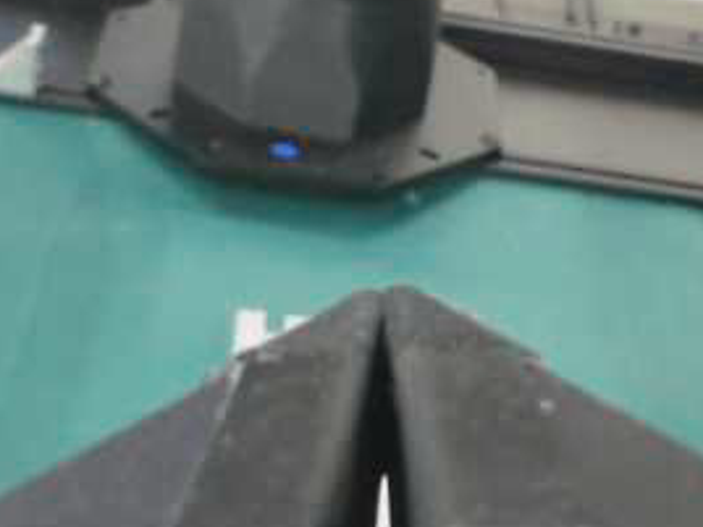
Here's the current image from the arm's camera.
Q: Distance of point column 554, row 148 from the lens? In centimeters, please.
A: It's 68.3 centimeters away.
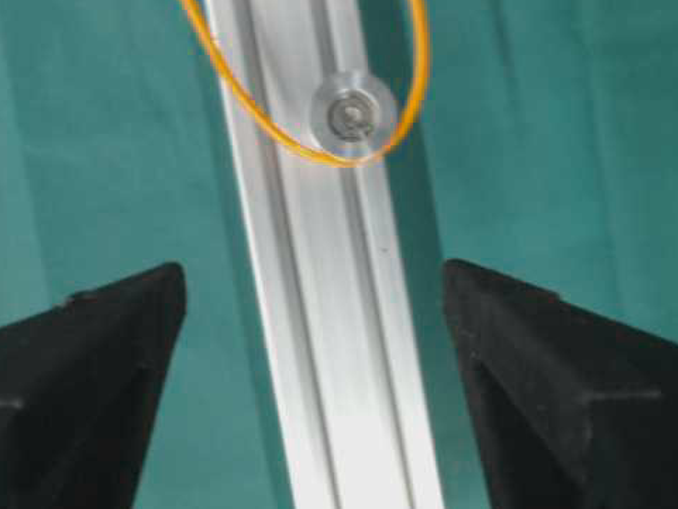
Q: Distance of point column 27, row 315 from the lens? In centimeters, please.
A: It's 37.9 centimeters away.
